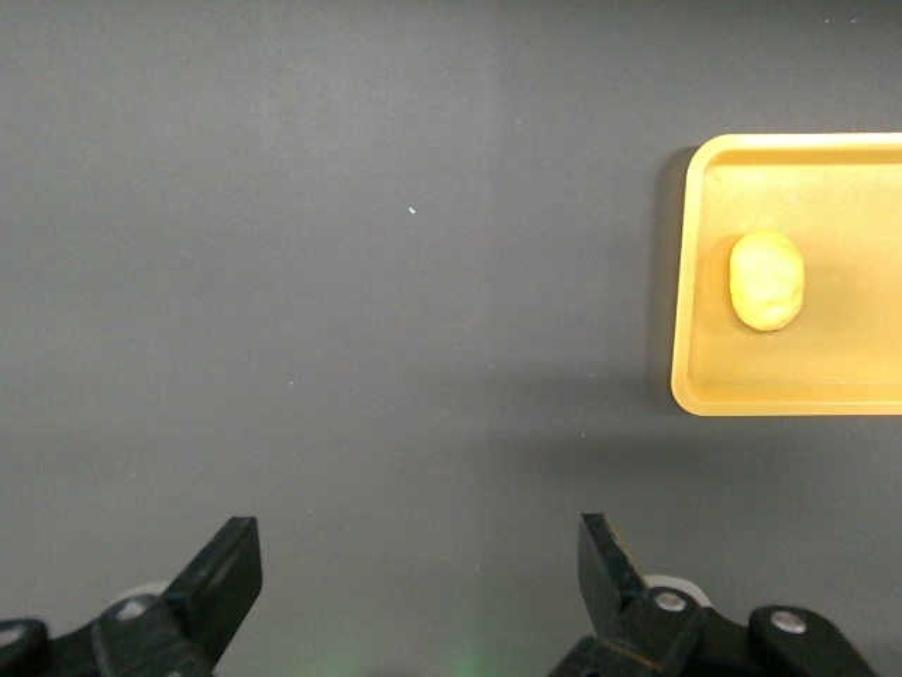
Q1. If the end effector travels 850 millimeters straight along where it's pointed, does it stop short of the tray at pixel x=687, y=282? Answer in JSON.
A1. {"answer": false}

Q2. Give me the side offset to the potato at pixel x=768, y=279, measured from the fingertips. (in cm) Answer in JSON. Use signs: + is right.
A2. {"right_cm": 28.8}

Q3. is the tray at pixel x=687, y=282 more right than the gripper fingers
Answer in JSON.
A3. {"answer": true}

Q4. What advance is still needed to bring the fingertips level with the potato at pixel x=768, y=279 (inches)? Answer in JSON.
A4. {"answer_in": 12.9}

